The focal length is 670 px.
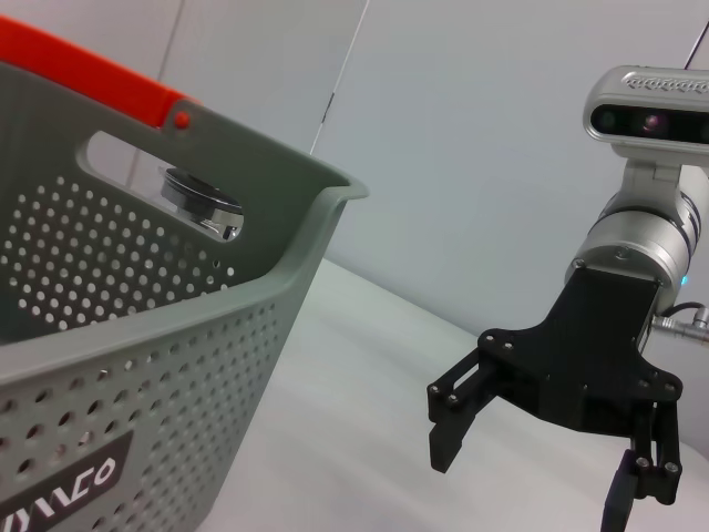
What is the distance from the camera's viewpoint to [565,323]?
13.25 inches

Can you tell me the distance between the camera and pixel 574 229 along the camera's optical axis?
0.797m

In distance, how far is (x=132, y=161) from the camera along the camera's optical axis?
566 millimetres

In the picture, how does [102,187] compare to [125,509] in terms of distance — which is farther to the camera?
[102,187]

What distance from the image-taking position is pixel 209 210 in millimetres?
510

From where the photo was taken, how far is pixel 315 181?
1.085ft

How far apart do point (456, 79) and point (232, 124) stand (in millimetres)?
534

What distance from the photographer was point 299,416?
484 millimetres

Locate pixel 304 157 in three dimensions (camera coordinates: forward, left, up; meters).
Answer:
(0.334, 0.021, 0.056)

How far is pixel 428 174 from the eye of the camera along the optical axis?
84.8cm

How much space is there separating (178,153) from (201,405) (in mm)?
165

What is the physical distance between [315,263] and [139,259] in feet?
0.448

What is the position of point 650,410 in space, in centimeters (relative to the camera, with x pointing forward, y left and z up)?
(29.3, -13.0, -6.0)

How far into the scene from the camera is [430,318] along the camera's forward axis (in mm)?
827

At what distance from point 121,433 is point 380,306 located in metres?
0.601

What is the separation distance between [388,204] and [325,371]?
35.4cm

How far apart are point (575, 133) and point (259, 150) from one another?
54.7 cm

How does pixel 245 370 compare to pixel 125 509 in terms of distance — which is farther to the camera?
pixel 245 370

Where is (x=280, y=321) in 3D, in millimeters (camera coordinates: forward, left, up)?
(293, 29, -22)

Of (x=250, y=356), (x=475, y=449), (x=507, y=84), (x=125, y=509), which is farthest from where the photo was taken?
(x=507, y=84)

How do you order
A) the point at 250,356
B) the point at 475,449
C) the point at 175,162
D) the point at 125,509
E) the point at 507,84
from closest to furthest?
the point at 125,509 → the point at 250,356 → the point at 175,162 → the point at 475,449 → the point at 507,84

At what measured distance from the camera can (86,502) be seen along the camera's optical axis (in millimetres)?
203

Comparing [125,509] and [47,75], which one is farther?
[47,75]
